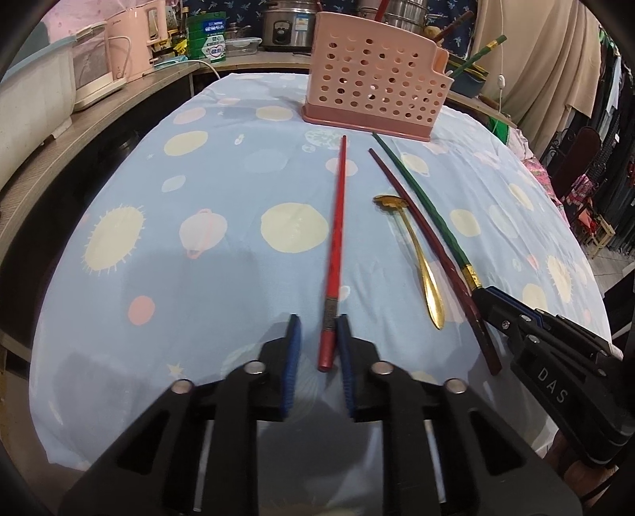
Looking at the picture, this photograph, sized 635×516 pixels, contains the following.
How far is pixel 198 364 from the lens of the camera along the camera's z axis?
105 millimetres

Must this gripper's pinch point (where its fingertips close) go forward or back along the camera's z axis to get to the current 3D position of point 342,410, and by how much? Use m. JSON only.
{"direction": "back", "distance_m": 0.029}

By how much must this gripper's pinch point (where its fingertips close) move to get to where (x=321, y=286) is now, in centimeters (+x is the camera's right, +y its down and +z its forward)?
(0.2, -1.8, 1.1)

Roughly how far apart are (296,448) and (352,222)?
14.7cm

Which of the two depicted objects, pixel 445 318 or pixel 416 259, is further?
pixel 416 259

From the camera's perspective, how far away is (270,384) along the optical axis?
73 mm

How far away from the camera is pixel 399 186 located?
205mm

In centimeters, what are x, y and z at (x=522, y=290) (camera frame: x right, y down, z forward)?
(18.1, 2.9, 15.8)

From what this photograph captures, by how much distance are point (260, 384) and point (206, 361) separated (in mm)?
52

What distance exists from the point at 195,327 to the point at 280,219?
0.091 meters

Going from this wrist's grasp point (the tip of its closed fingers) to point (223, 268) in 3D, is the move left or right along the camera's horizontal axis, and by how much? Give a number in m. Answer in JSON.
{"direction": "left", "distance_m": 0.056}

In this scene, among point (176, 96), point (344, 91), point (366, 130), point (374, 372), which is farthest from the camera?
point (176, 96)

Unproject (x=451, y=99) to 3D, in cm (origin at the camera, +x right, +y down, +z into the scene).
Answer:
(42.8, -50.8, 57.8)

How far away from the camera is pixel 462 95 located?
617 millimetres

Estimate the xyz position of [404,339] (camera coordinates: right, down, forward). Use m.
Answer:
(0.049, 0.046, 0.127)

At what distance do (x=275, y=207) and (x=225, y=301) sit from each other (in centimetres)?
7.9

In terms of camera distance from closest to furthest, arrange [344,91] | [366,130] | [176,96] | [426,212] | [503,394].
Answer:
[503,394], [426,212], [344,91], [366,130], [176,96]

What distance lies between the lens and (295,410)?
0.326 ft

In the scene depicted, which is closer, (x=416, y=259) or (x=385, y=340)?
(x=385, y=340)

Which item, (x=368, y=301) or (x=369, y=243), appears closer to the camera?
(x=368, y=301)

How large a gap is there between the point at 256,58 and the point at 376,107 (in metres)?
0.577

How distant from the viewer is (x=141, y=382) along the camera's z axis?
3.61 inches

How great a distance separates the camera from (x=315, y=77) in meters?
0.226

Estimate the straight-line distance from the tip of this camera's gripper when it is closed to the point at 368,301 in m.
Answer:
0.032

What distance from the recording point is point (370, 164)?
0.739ft

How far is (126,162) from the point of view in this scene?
0.651 feet

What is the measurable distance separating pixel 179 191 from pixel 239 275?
0.101 m
